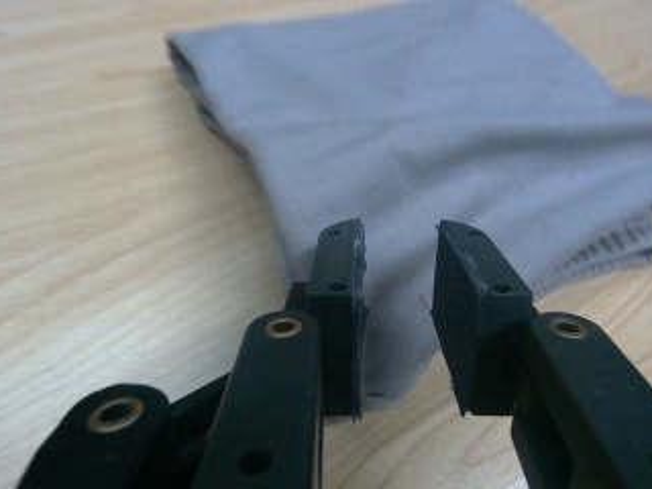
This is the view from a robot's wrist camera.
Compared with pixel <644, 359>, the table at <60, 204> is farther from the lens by 2.4 cm.
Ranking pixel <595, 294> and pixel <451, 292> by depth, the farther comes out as pixel <595, 294>.
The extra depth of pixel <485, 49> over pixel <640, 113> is 4.2 cm.
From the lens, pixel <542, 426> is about 6.5 cm away.
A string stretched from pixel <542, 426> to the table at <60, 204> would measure 18.1 cm.
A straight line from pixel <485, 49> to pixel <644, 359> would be 17.4 cm long.
